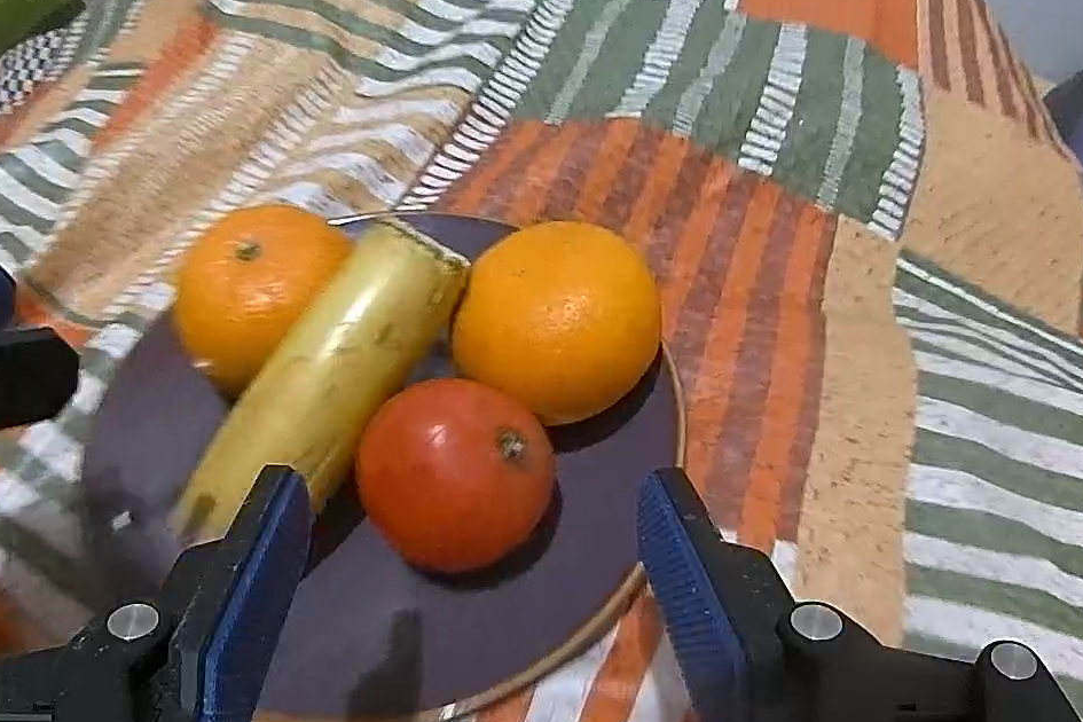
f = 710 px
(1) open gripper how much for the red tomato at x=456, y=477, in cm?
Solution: 5 cm
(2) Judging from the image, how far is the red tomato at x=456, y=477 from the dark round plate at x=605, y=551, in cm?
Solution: 5 cm
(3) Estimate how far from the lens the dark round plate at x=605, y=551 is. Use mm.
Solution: 172 mm
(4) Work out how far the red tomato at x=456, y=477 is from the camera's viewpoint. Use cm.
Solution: 16 cm
